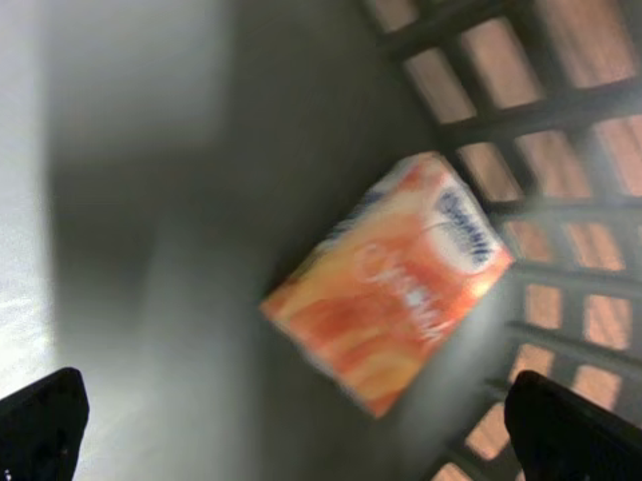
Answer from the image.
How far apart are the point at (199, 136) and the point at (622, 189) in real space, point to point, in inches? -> Approximately 4.9 in.
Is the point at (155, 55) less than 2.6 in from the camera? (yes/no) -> No.
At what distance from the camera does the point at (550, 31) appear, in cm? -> Approximately 10.9 cm.
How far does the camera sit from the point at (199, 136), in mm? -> Approximately 134 mm.
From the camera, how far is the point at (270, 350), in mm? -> Approximately 153 mm.
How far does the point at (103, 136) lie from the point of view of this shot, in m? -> Approximately 0.123 m.
